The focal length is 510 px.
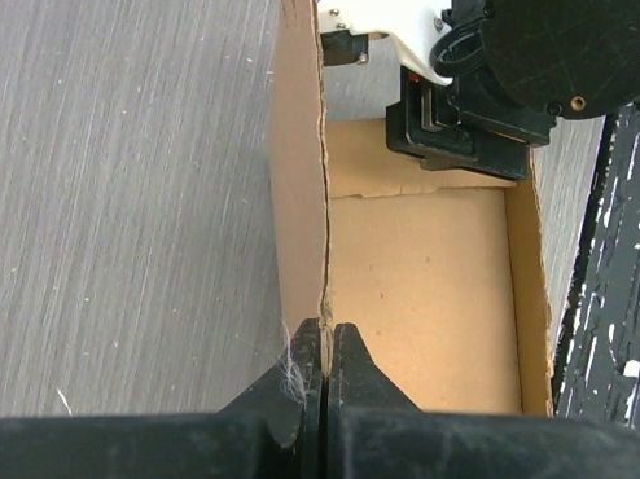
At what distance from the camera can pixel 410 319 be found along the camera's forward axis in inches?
15.29

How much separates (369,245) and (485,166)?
14.2cm

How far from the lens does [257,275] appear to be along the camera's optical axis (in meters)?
0.402

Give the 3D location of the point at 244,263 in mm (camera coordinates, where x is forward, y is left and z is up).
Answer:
(403, 60, -19)

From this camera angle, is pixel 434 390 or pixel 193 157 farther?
pixel 193 157

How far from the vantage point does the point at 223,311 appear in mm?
400

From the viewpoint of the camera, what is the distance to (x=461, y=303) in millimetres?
385

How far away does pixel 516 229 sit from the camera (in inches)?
14.81

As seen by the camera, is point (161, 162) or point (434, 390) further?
point (161, 162)

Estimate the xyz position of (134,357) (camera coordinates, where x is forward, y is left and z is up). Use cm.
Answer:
(39.8, 14.7, -9.4)

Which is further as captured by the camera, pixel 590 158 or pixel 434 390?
pixel 590 158

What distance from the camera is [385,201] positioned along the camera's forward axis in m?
0.395

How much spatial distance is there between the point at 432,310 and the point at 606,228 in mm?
159

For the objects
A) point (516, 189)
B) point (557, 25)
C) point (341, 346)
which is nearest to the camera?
point (341, 346)

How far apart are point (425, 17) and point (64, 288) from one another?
33.5cm

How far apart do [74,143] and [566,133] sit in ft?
1.293

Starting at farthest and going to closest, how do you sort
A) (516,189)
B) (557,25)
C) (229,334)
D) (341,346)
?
(229,334) > (516,189) > (557,25) > (341,346)

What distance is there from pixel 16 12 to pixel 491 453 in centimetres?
50.1

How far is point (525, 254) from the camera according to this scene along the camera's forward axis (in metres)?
0.369

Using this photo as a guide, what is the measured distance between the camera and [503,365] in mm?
377

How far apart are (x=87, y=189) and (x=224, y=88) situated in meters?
0.135

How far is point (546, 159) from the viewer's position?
40.8 cm

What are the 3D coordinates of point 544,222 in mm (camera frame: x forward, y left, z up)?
(404, -180, 14)
